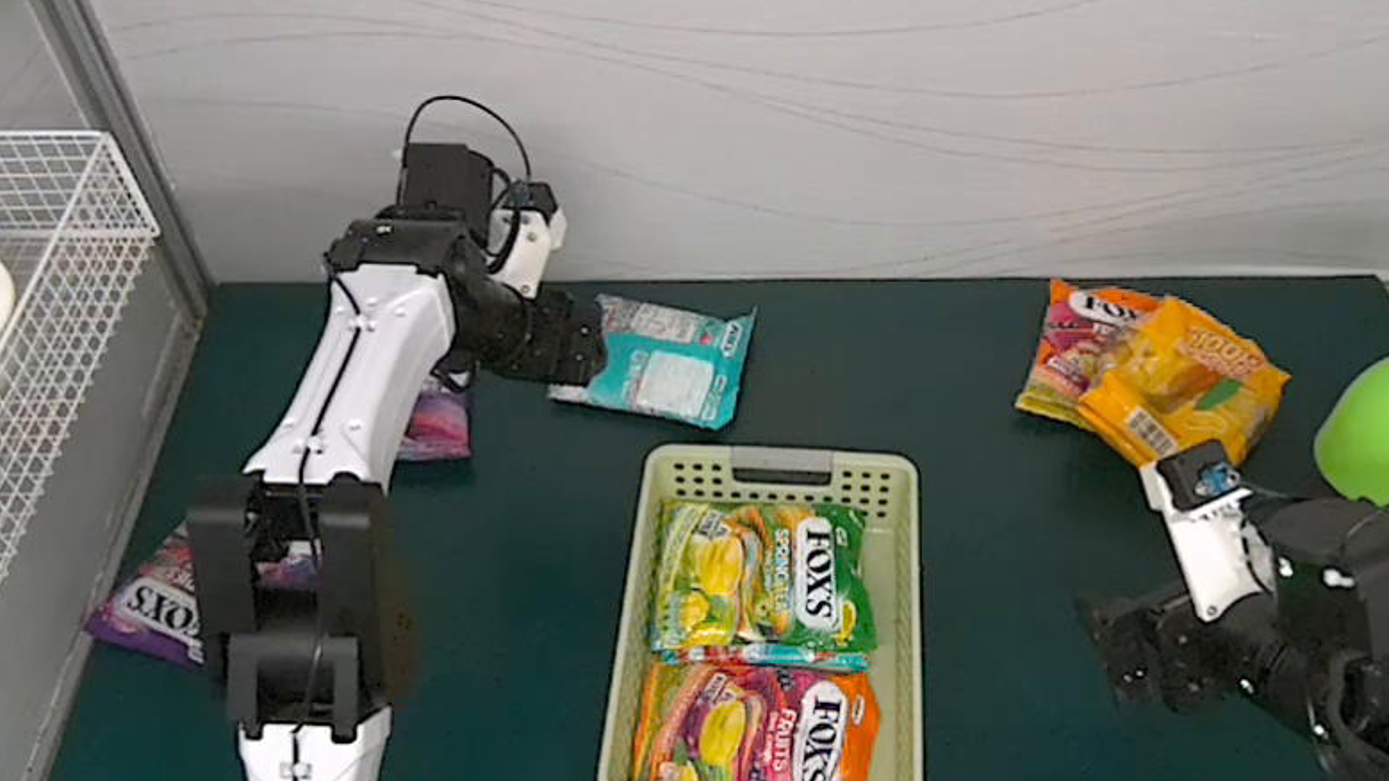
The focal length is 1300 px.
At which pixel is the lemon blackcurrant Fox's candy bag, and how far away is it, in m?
(787, 731), 0.925 m
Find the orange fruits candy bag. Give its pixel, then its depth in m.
(1083, 327), 1.196 m
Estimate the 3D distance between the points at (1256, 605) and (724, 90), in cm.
63.9
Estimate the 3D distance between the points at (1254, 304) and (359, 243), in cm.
76.7
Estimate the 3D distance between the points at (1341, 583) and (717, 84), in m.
0.701
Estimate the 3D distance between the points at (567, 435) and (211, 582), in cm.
52.7
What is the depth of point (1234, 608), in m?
0.711
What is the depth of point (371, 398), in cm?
69.1
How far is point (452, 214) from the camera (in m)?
0.853
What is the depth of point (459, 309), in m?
0.796
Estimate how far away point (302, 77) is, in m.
1.084
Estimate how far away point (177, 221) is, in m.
1.185
